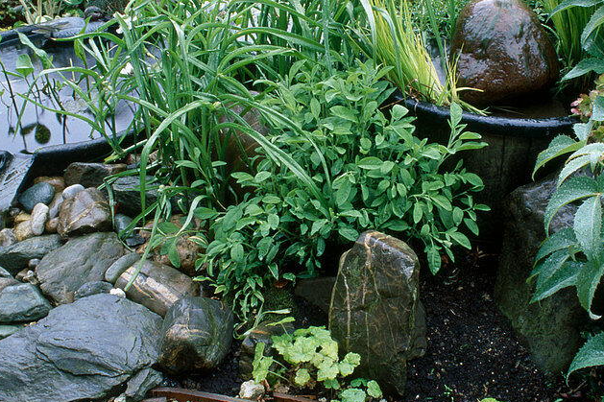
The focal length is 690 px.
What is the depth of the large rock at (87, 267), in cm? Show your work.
Endpoints: (41, 290), (116, 235)
Actual size ≈ 34.2 cm
Size in pixels = √((116 - 41)² + (290 - 235)²) = 93 px
Depth = focal length · actual size / size in pixels = 690 · 34.2 / 93 = 253.7 cm
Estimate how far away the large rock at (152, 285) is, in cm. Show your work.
Endpoints: (134, 263), (195, 296)
Actual size ≈ 24.2 cm
Size in pixels = √((195 - 134)² + (296 - 263)²) = 69 px
Depth = focal length · actual size / size in pixels = 690 · 24.2 / 69 = 242.0 cm
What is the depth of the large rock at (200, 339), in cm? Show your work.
Endpoints: (196, 296), (196, 372)
Actual size ≈ 23.6 cm
Size in pixels = 372 - 296 = 76 px
Depth = focal length · actual size / size in pixels = 690 · 23.6 / 76 = 214.3 cm
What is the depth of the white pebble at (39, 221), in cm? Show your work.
Endpoints: (42, 203), (35, 236)
Actual size ≈ 13.5 cm
Size in pixels = √((42 - 35)² + (236 - 203)²) = 34 px
Depth = focal length · actual size / size in pixels = 690 · 13.5 / 34 = 274.0 cm
